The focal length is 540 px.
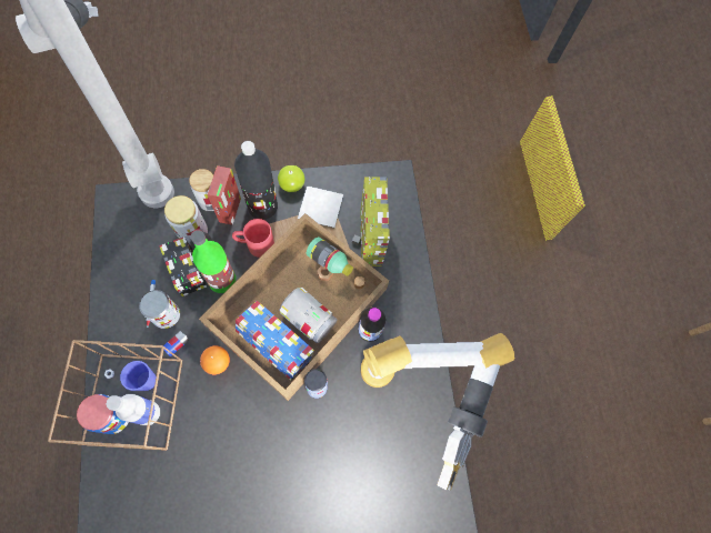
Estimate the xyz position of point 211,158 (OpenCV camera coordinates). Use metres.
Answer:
(-0.690, -0.519, 2.591)

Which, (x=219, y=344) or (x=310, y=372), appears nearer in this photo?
(x=310, y=372)

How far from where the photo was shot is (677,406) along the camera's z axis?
7.475 feet

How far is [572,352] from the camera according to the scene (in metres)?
2.340

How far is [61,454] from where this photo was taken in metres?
2.101

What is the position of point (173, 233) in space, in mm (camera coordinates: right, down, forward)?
(-514, -93, 1530)

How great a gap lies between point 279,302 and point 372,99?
162.3 cm

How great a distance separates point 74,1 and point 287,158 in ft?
4.616

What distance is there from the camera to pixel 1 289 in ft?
7.609

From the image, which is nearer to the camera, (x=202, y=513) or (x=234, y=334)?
(x=202, y=513)

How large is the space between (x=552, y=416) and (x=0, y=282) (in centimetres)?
241.3

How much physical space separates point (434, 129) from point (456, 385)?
126.8 centimetres

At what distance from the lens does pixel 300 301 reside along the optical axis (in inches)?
54.44

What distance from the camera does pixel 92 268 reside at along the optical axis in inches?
58.42

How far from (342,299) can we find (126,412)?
60.0cm

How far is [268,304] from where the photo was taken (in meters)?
1.467

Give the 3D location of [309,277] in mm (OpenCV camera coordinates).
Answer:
(-128, 29, 1501)

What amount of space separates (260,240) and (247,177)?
9.58 inches

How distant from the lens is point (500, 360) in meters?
1.186

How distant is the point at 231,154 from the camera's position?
2.602 metres
